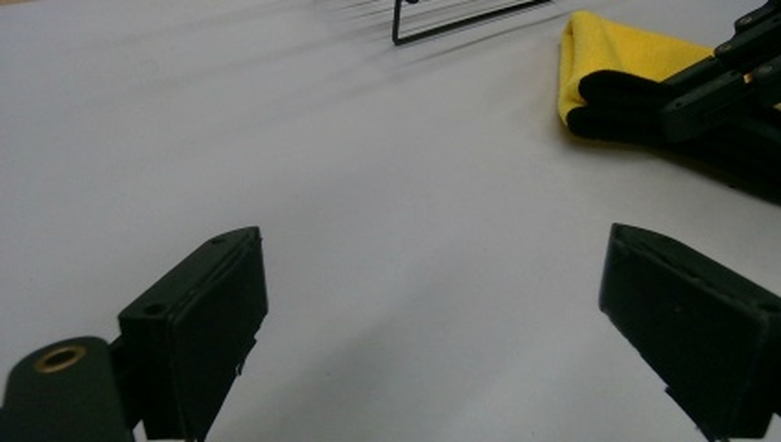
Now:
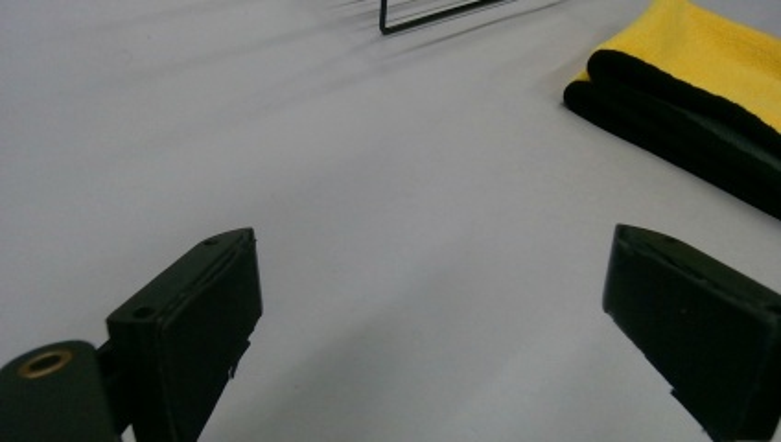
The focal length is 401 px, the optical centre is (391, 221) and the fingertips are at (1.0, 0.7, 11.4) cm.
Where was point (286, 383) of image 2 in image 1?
[293, 384]
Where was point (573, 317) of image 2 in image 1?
[572, 319]
